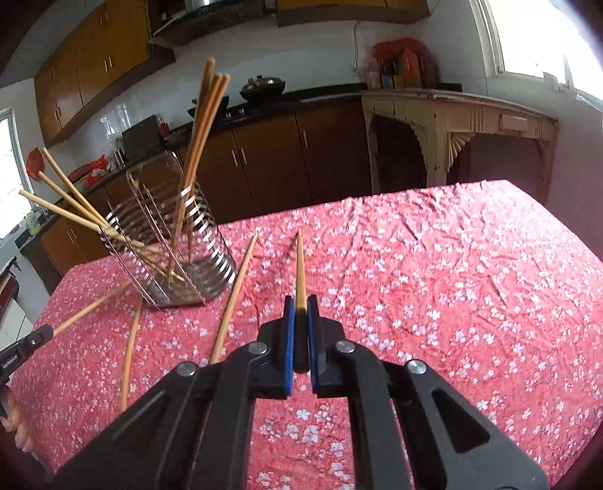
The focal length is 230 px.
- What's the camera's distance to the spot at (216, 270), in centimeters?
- about 28.9 centimeters
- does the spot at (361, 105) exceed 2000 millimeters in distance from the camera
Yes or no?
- no
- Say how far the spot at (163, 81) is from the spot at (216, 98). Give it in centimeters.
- about 208.3 centimeters
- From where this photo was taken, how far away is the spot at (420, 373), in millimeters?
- about 58 millimeters
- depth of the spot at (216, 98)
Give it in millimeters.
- about 148 millimeters
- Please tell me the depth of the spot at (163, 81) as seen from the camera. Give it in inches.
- about 53.0 inches
